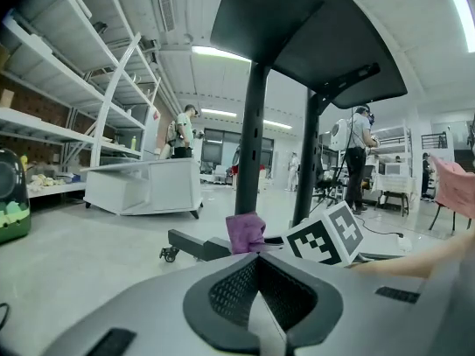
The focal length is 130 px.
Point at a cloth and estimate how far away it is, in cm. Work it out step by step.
Location: (245, 231)
Edges: (228, 236), (264, 230)
Size in the image = √((264 - 228)² + (236 - 230)²) = 36 px
Physical size ≈ 7.6 cm
Depth = focal length × physical size / size in the image = 130 × 7.6 / 36 = 27.4 cm
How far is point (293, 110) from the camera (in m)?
4.071
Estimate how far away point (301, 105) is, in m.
3.700
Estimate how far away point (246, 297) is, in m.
0.085
